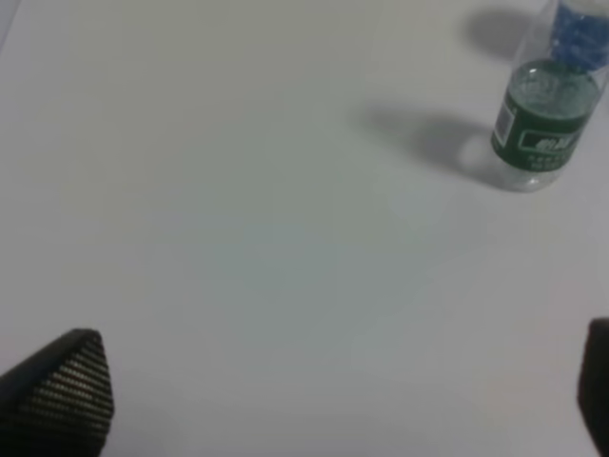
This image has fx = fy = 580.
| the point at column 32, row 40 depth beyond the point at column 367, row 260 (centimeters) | 17.8 |
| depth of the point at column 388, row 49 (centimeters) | 53.8 |
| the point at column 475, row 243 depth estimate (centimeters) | 39.4 |
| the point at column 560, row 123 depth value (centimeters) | 37.7 |
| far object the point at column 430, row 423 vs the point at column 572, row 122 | point at column 572, row 122 |
